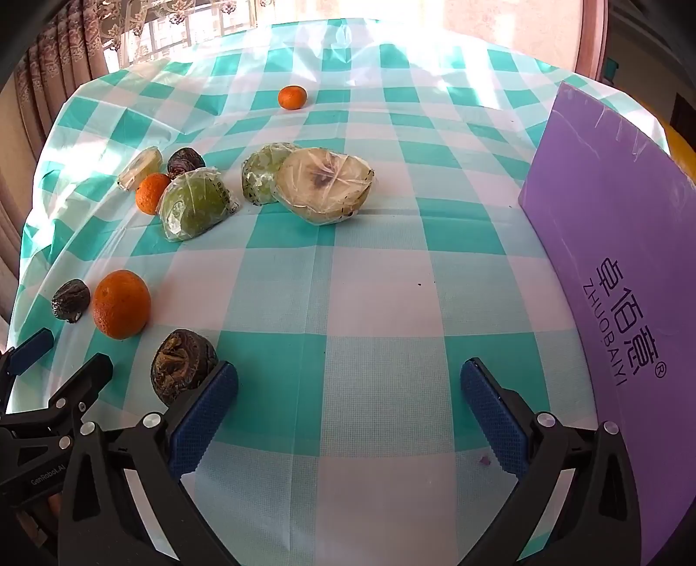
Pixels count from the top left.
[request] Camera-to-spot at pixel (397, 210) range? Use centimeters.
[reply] The camera is 17.8 cm from the spot at pixel (397, 210).
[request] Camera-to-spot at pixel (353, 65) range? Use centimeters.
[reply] The camera is 36.7 cm from the spot at pixel (353, 65).
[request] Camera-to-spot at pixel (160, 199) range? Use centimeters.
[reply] The camera is 16.2 cm from the spot at pixel (160, 199).
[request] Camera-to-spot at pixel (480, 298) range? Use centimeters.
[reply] The camera is 13.5 cm from the spot at pixel (480, 298).
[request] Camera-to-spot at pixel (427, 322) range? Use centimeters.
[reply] The camera is 12.7 cm from the spot at pixel (427, 322).
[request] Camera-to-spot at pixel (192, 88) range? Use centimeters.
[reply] The camera is 33.1 cm from the spot at pixel (192, 88).
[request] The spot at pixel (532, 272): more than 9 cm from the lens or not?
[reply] Yes.
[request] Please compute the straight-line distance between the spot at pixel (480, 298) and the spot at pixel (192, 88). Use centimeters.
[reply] My estimate is 56.6 cm.
